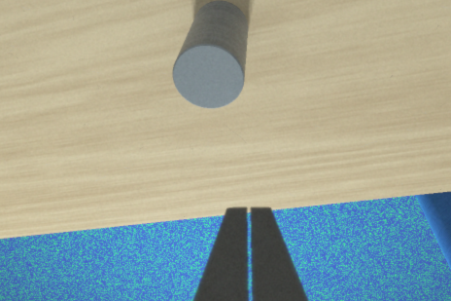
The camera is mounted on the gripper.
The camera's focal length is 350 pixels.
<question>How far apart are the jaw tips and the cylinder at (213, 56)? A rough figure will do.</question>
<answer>4 in.</answer>
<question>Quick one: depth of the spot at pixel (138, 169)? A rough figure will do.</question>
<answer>14 in.</answer>
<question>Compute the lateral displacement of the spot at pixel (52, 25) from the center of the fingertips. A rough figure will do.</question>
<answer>Left 6 in.</answer>
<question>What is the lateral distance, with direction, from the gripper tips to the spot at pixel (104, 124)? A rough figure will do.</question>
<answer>Left 5 in.</answer>
